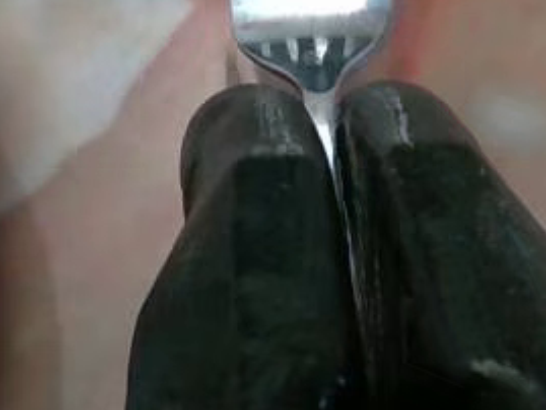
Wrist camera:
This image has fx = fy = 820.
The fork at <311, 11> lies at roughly 0.13m from the camera.
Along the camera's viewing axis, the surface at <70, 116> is 0.13m out.
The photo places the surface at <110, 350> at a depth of 0.11m.
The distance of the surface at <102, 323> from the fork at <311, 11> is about 0.06m.
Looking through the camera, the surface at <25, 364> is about 0.11m away.
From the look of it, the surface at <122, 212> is 0.12m from the camera.
